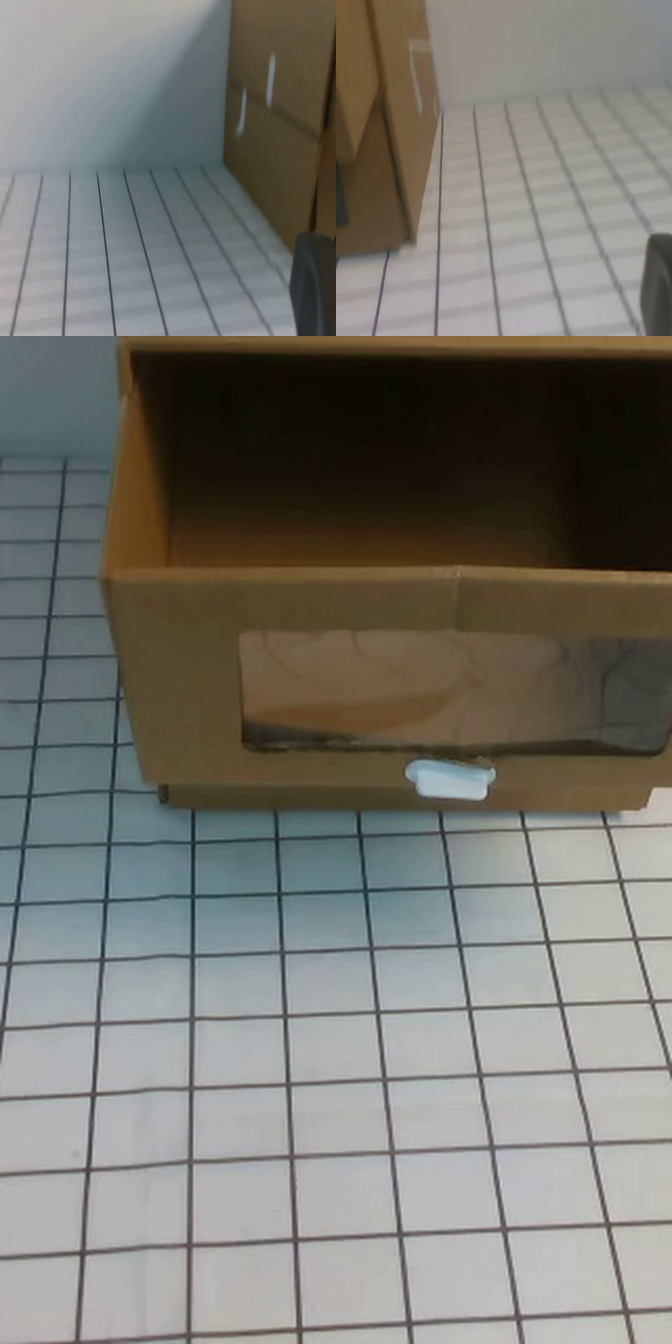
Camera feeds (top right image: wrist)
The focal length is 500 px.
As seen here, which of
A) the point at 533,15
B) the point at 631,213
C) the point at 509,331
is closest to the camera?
the point at 509,331

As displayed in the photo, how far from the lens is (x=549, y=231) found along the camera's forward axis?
489 mm

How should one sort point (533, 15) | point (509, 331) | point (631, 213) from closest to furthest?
point (509, 331)
point (631, 213)
point (533, 15)

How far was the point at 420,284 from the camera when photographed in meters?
0.434

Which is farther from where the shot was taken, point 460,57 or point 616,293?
point 460,57

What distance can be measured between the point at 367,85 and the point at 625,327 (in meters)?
0.262

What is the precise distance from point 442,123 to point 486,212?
273mm

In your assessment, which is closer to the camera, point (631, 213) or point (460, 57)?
point (631, 213)

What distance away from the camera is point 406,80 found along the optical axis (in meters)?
0.508

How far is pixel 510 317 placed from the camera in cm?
38.9

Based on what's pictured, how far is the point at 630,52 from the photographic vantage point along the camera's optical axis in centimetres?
74.7

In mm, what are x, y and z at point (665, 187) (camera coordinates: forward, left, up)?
(544, -170, -21)

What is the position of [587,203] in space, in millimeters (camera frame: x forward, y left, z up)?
(528, -87, -37)

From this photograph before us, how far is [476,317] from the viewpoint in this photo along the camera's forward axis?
39.2cm

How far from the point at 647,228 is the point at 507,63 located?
0.357m

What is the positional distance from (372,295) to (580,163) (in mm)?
299

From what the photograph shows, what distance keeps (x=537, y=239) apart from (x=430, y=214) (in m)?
0.124

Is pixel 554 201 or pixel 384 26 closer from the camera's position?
pixel 384 26

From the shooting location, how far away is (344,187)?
0.446 m

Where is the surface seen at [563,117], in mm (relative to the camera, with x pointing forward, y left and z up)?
(745, -87, 74)

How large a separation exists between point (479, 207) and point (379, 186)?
127 mm

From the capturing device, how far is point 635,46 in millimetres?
743

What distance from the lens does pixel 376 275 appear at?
451 mm
